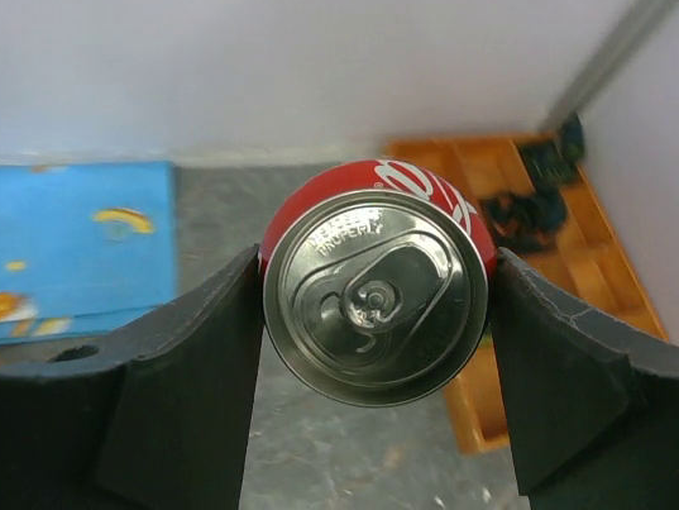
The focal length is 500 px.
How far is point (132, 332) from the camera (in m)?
0.086
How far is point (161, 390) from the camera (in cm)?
7.2
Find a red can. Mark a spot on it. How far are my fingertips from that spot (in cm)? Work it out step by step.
Where the fingertips would meet: pixel (379, 263), depth ~ 14.9 cm
Red can: pixel (378, 256), depth ~ 11.7 cm
Forward = object depth - fingertip depth = 11.7 - 14.9 = -3.2 cm
Right of the fingertips ~ 0.0 cm
Down from the fingertips ~ -0.5 cm
Distance = sqrt(forward**2 + right**2 + down**2) = sqrt((-3.2)**2 + 0.0**2 + (-0.5)**2) = 3.2 cm
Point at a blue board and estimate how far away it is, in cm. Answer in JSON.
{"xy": [77, 238], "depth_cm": 47.7}
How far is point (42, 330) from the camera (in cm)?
43.3
